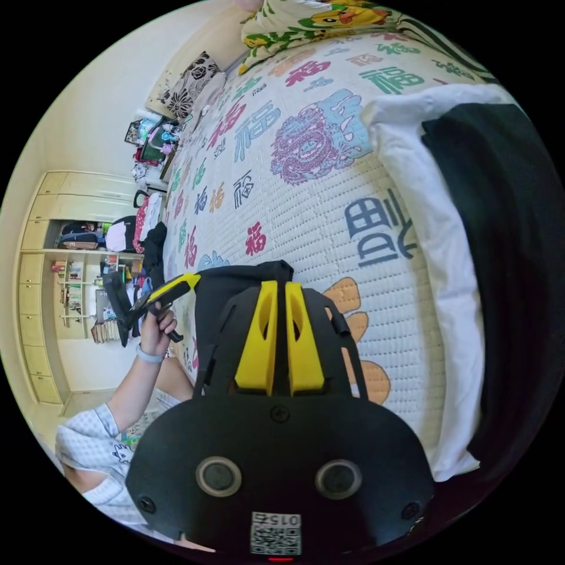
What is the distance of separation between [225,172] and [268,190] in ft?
0.569

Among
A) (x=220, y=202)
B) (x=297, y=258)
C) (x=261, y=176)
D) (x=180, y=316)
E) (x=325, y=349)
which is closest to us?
(x=325, y=349)

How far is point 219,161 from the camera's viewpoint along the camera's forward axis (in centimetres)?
32.8

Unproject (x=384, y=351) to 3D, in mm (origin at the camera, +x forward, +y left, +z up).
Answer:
(121, -90, -56)

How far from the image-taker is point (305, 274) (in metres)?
0.174

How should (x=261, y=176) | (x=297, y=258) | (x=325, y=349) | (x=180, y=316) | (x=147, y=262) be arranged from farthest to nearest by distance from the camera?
(x=147, y=262)
(x=180, y=316)
(x=261, y=176)
(x=297, y=258)
(x=325, y=349)

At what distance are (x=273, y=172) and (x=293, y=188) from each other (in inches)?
2.13

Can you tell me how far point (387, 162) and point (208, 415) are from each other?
183mm

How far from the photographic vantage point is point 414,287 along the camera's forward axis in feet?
0.356

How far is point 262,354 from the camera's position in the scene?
0.226 ft

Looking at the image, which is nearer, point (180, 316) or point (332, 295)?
point (332, 295)

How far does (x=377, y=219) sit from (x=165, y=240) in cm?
88.8

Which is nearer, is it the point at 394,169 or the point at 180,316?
the point at 394,169

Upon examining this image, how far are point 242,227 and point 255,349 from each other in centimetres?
22.0

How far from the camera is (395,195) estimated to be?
0.114 metres

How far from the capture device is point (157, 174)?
4.371 ft

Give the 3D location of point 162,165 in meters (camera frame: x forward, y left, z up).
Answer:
(1.268, 1.309, 1.342)

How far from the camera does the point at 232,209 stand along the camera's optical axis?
0.272m

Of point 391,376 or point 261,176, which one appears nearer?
point 391,376

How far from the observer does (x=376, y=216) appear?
12.7 centimetres

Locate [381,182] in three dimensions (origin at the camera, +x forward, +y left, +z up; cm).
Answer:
(12.1, -9.5, 9.7)

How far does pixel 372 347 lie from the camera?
0.127 meters

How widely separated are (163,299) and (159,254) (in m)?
0.601
